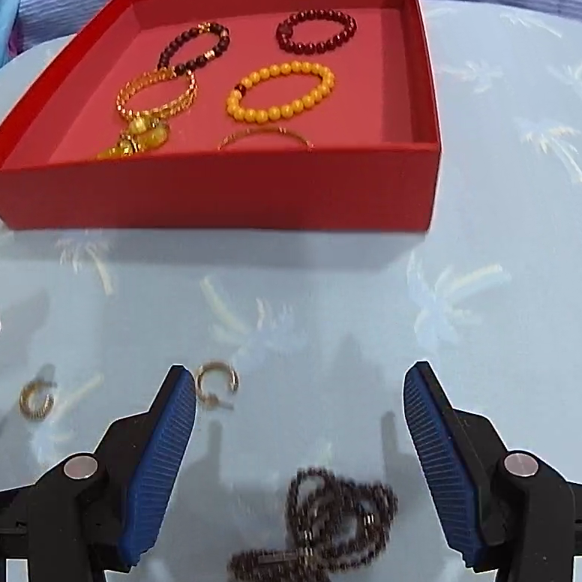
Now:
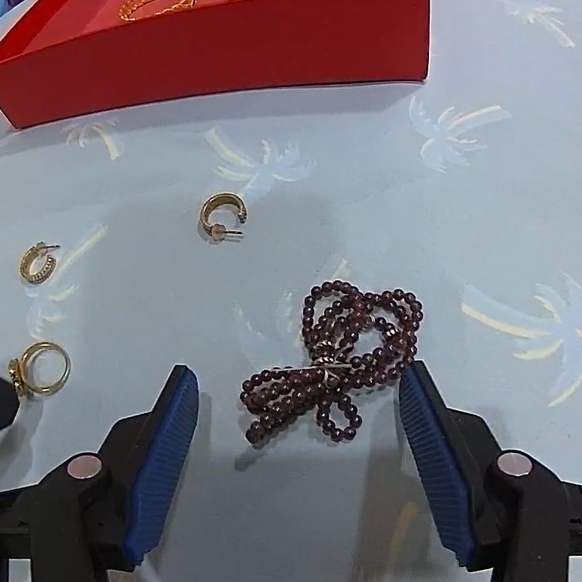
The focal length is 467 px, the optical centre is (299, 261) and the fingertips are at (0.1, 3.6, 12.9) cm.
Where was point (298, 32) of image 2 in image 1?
[299, 186]
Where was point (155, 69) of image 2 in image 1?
[150, 203]
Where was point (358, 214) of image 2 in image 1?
[348, 393]
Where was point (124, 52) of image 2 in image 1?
[118, 184]
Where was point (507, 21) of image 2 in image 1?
[519, 148]
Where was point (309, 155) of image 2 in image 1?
[303, 324]
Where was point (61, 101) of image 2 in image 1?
[55, 213]
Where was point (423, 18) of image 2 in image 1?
[430, 178]
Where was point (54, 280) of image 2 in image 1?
[53, 421]
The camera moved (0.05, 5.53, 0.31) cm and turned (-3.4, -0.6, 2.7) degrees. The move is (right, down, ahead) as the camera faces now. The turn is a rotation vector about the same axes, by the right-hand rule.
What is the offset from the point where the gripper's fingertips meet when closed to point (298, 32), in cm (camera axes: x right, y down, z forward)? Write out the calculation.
Same point in image 1: (299, 186)
Lens distortion: too large to triangulate
Depth by eye ≈ 17.9 cm
Right of the camera ≈ 0.0 cm
Down from the camera ≈ -9.6 cm
Offset = (right, down, depth) − fingertips = (0.0, -9.6, 17.9) − (0.1, 3.6, 12.9) = (-0.1, -13.2, 5.0) cm
Between the fingers? no
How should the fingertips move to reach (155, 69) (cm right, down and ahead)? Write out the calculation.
Same point in image 1: (150, 203)
Lens distortion: too large to triangulate
Depth by eye ≈ 20.0 cm
Right of the camera ≈ -6.8 cm
Down from the camera ≈ -9.1 cm
Offset = (right, down, depth) − fingertips = (-6.8, -9.1, 20.0) − (0.1, 3.6, 12.9) = (-6.9, -12.7, 7.1) cm
Between the fingers? no
